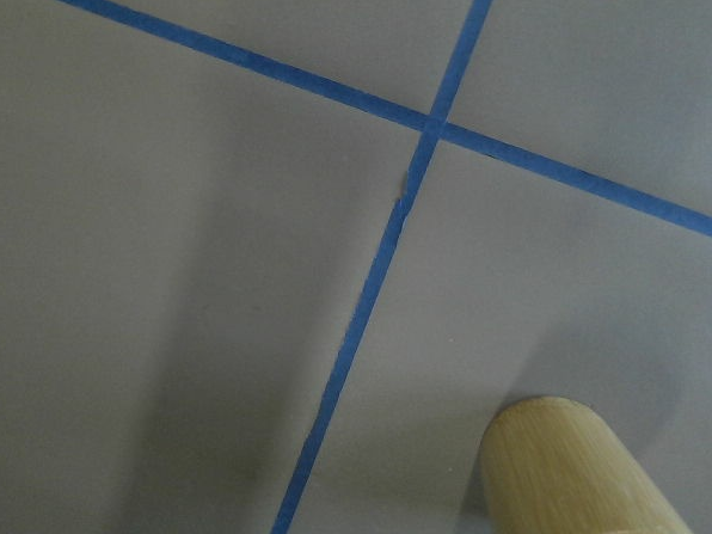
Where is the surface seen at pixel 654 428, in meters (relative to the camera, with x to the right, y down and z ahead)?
(0.173, 0.094, 0.322)

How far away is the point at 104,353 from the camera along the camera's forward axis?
35.4cm

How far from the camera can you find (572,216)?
312 mm

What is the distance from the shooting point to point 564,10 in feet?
0.98

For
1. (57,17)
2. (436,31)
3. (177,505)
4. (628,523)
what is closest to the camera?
(628,523)

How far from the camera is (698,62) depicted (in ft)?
0.97

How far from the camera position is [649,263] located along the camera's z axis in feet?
1.02

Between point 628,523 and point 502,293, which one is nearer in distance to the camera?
point 628,523

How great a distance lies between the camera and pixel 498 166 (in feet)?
1.03

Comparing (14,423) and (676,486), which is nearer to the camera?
(676,486)

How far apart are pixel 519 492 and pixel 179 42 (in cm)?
30.3

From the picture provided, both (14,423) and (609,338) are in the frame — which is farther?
(14,423)

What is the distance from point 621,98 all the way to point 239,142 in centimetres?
21.6

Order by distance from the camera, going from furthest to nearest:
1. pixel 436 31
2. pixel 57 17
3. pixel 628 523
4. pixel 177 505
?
pixel 177 505, pixel 57 17, pixel 436 31, pixel 628 523

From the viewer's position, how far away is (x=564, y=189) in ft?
1.02

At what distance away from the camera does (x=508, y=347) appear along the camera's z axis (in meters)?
0.33

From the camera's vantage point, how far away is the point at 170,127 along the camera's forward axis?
33.1 centimetres

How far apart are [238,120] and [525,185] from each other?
0.559ft

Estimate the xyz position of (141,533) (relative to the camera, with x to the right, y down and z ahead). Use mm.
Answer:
(-143, 178, 369)

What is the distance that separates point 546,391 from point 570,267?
75 mm

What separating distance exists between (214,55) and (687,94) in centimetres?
26.4

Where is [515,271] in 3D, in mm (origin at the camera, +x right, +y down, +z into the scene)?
(92, 3, 319)

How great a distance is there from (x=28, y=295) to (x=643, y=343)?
1.242 ft
